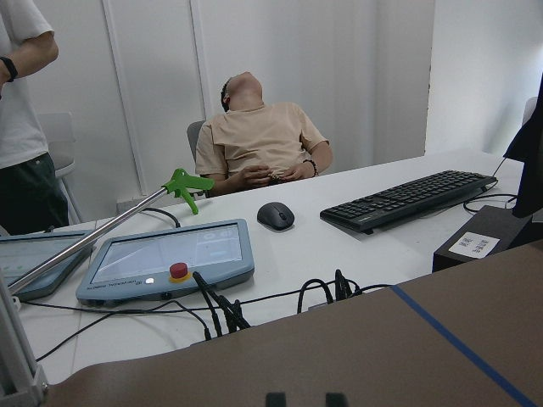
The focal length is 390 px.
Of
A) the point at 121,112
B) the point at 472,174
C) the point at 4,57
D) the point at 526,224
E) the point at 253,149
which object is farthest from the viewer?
the point at 121,112

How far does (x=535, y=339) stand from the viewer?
36.8 centimetres

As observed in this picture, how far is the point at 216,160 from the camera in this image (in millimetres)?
1715

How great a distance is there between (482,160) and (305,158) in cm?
69.3

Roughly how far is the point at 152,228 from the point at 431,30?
158.7 cm

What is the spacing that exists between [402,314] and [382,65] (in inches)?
75.92

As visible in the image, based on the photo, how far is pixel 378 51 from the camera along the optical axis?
2.083 m

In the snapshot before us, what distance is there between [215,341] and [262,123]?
137.6cm

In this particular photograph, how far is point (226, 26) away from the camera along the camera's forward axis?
2119mm

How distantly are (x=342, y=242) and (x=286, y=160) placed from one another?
0.867m

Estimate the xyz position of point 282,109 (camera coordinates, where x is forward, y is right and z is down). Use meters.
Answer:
(1.744, 0.050, -0.412)

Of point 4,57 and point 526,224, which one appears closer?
point 526,224

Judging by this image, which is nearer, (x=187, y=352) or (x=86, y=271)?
(x=187, y=352)

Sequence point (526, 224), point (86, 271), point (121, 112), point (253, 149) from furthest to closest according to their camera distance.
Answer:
point (121, 112) > point (253, 149) > point (86, 271) > point (526, 224)

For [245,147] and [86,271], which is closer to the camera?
[86,271]

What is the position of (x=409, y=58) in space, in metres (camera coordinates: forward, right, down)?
(1.933, 0.680, -0.713)

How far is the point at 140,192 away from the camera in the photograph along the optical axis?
222.8 centimetres

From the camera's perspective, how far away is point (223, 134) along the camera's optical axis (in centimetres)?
169.6

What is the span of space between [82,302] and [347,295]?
43.2 centimetres

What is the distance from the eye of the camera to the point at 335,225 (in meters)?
0.867

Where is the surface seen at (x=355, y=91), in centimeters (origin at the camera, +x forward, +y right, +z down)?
(227.2, 48.8, -64.5)

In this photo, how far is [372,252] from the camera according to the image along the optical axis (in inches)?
29.35

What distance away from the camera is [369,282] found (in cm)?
65.6
